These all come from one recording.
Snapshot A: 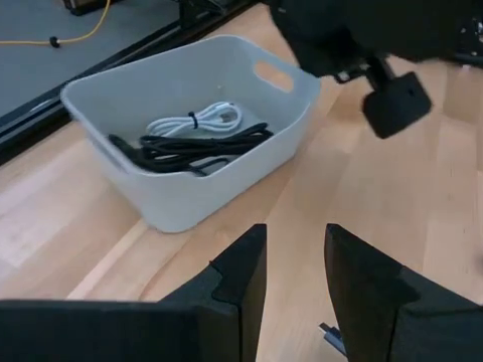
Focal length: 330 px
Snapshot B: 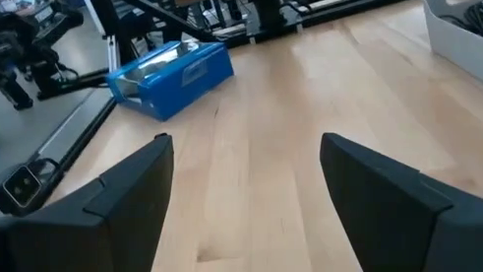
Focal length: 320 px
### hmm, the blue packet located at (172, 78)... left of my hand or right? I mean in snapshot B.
Left, I think.

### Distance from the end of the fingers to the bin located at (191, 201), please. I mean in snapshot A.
roughly 16.9 cm

